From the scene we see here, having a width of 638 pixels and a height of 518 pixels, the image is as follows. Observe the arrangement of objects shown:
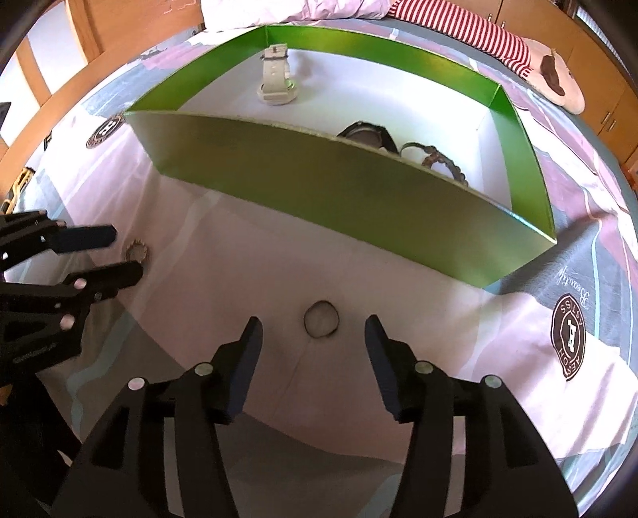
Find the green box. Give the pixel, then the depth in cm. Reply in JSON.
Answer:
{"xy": [319, 191], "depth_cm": 12.3}

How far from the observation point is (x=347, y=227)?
144 mm

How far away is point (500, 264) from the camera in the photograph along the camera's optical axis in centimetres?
10.9

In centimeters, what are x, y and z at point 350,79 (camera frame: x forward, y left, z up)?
(22.3, -4.0, 20.4)

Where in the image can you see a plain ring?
[321,319]

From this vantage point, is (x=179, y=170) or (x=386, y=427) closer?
(x=386, y=427)

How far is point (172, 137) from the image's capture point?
0.122 metres

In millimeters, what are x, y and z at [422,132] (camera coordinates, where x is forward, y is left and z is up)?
(198, -103, 122)

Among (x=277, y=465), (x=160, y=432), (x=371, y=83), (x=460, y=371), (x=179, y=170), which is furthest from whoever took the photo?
(x=371, y=83)

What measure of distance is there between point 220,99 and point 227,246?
0.166 m

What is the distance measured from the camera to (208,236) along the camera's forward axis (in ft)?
0.494

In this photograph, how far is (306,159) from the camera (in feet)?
0.344

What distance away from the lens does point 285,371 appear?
0.120 meters

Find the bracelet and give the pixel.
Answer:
(441, 158)

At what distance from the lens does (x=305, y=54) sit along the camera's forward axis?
0.209 metres

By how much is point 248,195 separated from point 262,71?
0.668 feet

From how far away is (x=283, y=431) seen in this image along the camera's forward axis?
10.7 centimetres

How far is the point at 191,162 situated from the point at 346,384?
167 mm

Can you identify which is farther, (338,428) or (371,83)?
(371,83)

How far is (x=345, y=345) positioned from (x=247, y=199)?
0.112 metres
